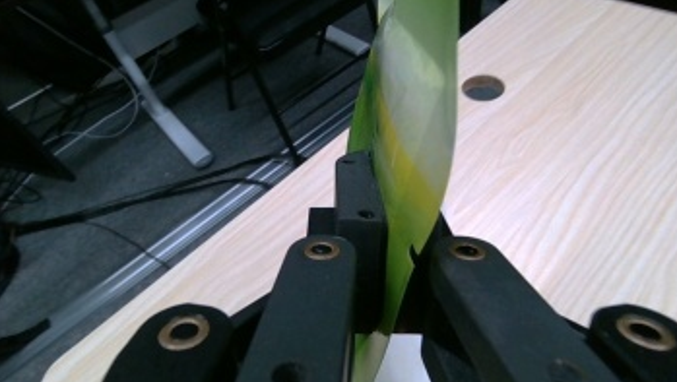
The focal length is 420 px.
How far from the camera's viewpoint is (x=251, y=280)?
1.311 ft

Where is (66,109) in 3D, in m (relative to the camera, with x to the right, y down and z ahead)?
(-1.170, -0.352, 1.794)

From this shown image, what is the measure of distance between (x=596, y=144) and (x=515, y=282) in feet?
1.422

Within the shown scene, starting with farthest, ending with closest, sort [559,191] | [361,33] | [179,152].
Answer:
1. [361,33]
2. [179,152]
3. [559,191]

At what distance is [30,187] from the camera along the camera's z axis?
4.984ft

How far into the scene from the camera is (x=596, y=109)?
455mm

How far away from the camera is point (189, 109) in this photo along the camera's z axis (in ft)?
5.400

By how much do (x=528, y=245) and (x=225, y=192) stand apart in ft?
3.628

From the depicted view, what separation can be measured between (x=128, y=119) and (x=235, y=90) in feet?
1.459

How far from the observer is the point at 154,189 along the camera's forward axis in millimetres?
1409

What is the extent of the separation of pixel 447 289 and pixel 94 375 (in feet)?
1.329

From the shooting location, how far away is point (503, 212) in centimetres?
39.7

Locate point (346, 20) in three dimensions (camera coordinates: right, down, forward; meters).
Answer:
(0.033, -0.735, 1.795)

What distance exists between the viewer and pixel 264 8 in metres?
1.137

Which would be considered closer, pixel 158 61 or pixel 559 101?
pixel 559 101

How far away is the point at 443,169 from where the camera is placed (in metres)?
0.074

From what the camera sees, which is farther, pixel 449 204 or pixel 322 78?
pixel 322 78
